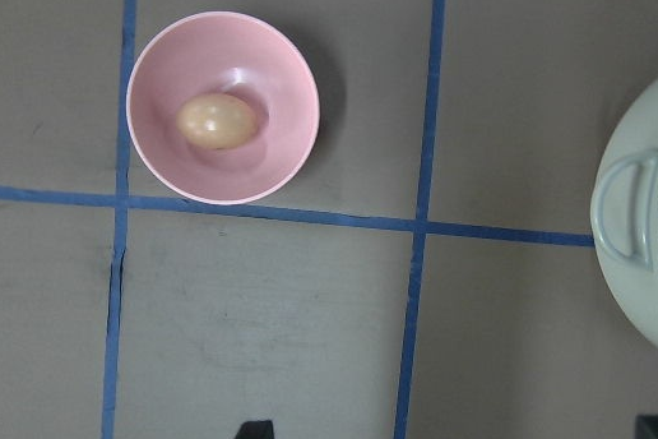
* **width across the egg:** 41 millimetres.
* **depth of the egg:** 434 millimetres.
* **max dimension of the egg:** 59 millimetres.
